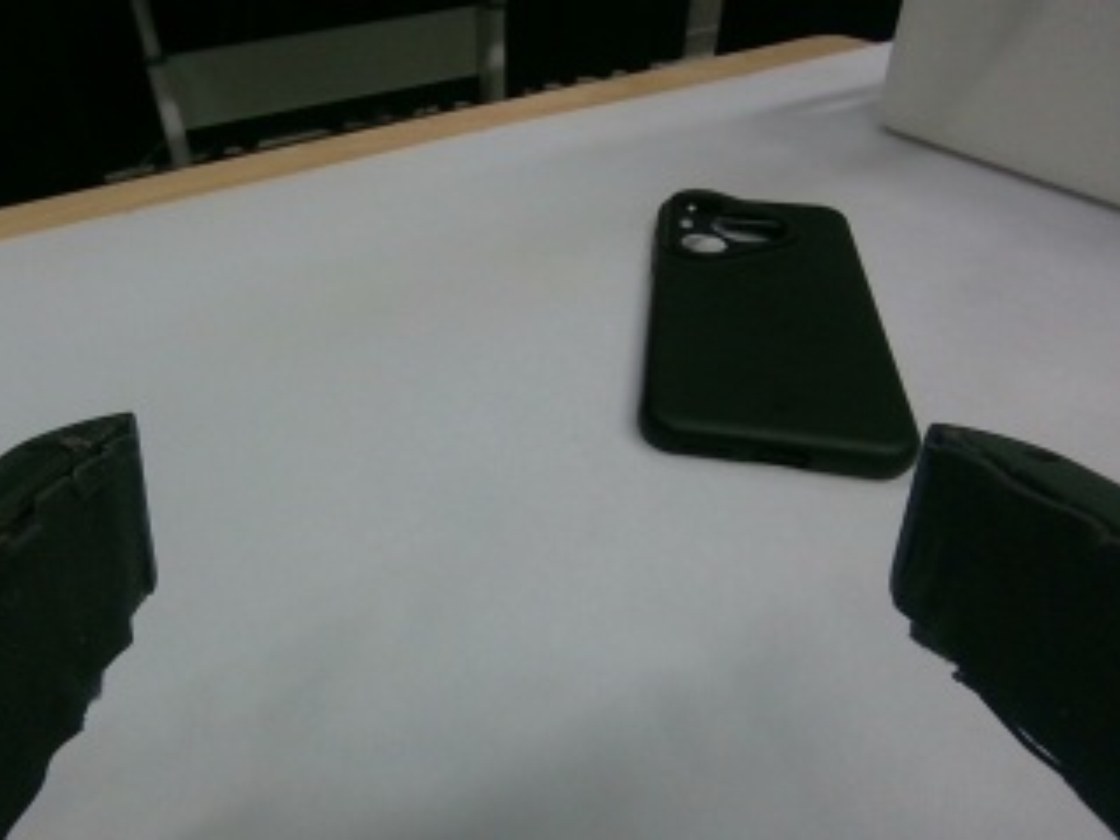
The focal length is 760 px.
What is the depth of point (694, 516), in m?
0.205
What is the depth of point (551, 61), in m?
2.359
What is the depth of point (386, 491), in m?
0.217
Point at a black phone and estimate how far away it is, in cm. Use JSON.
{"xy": [768, 330], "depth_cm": 25.3}
